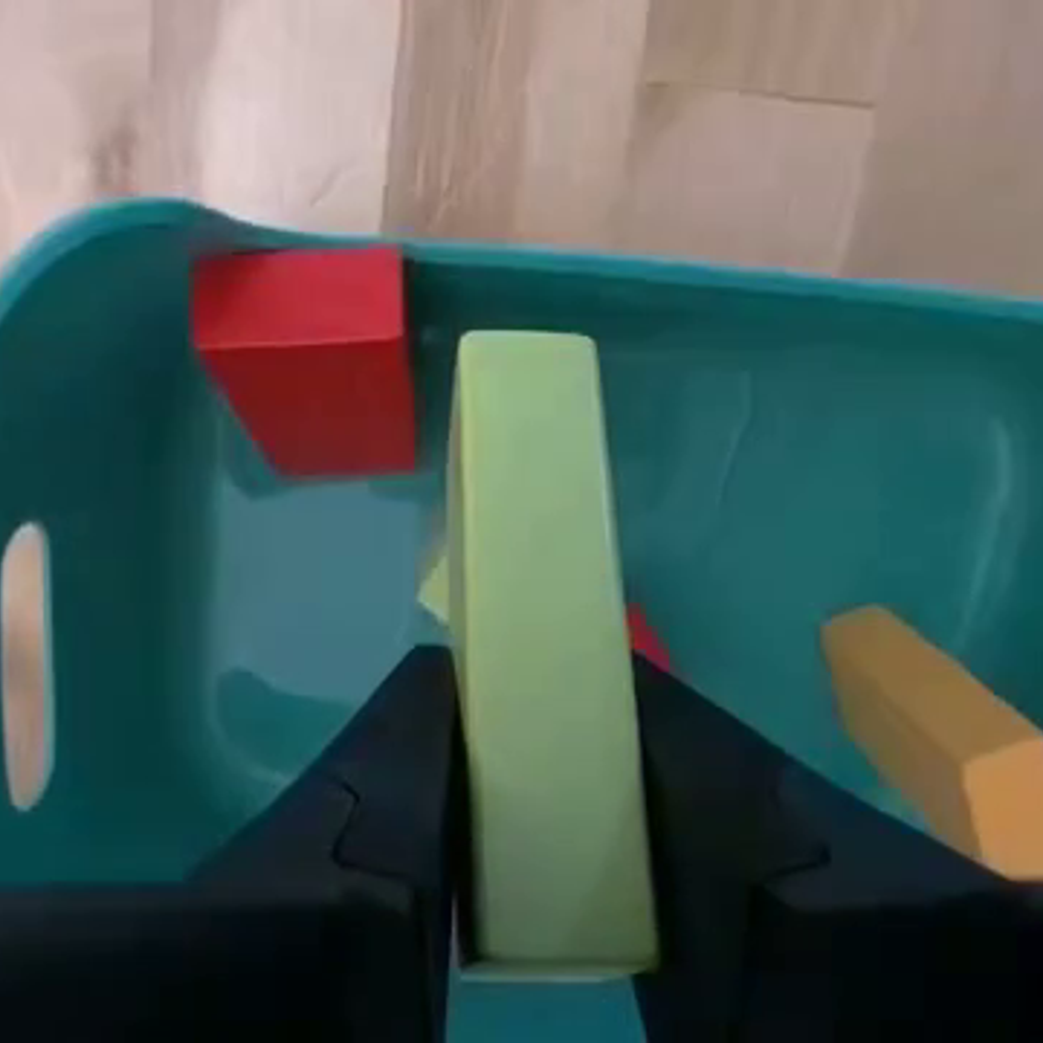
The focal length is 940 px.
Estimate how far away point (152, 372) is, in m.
0.170
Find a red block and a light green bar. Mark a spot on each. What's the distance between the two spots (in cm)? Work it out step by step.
Red block: at (308, 354), depth ~ 13.6 cm
Light green bar: at (546, 653), depth ~ 8.5 cm
Gap in the image plane ~ 4.6 cm
Depth gap = 13.6 - 8.5 = 5.1 cm
Straight-line distance = sqrt(gap in the image plane**2 + depth gap**2) = sqrt(4.6**2 + 5.1**2) = 6.9 cm
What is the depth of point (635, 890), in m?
0.075
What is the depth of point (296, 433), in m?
0.168
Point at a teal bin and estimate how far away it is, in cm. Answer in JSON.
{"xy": [68, 378], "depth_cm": 13.9}
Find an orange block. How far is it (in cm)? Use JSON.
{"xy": [951, 746], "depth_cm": 15.3}
